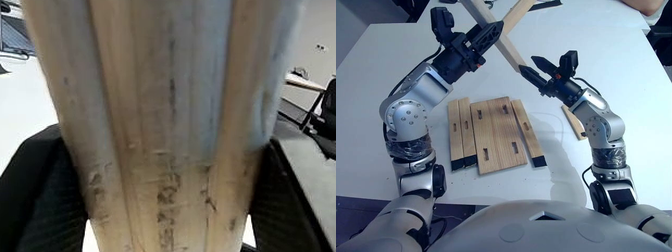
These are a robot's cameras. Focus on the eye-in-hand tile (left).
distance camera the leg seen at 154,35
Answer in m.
approx. 0.052 m
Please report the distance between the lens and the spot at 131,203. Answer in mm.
approx. 78 mm
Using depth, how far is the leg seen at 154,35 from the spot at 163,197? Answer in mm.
approx. 39 mm
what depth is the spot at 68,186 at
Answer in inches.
approx. 2.9 in
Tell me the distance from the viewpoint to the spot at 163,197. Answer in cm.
approx. 7.6 cm
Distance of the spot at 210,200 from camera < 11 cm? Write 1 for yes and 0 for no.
1
